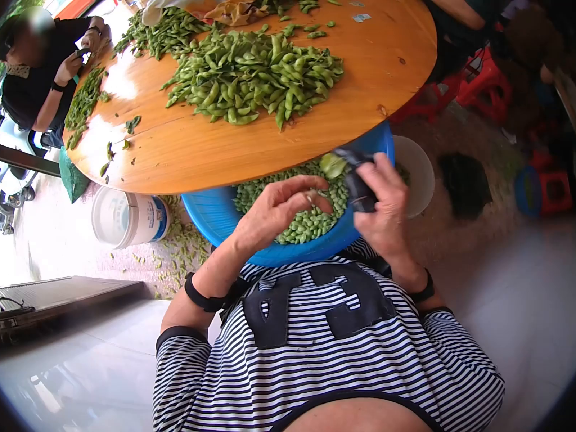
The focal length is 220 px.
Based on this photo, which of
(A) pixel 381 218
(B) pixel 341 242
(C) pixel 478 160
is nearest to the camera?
(A) pixel 381 218

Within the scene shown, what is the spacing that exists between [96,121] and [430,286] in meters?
0.76

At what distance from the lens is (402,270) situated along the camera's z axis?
0.26m

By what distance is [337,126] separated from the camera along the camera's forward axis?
30.9 cm

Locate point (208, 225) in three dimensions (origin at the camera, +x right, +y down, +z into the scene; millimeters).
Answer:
(-149, 20, 395)

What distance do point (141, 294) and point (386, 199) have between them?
1.32 m

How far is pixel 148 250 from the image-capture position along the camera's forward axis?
104.7 centimetres

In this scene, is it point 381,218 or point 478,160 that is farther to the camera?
point 478,160

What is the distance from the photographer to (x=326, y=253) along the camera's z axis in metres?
0.34

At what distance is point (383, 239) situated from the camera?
0.24 m

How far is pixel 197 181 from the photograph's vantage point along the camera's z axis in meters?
0.32

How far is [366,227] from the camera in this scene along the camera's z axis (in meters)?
0.24

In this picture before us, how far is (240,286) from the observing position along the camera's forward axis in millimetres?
387

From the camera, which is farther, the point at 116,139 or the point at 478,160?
the point at 478,160

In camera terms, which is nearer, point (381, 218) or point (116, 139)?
point (381, 218)

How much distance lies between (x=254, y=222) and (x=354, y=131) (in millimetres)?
202

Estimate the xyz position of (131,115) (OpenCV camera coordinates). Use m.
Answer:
(-0.320, -0.200, 0.332)

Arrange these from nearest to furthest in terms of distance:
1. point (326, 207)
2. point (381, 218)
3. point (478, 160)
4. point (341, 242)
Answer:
point (381, 218)
point (326, 207)
point (341, 242)
point (478, 160)

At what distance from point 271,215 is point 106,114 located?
45.8cm

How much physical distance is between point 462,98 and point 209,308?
1.63m

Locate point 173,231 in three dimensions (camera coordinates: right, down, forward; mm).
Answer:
(-605, 89, 1061)

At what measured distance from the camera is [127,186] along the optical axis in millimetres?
329

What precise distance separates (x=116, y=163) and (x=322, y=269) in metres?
0.43
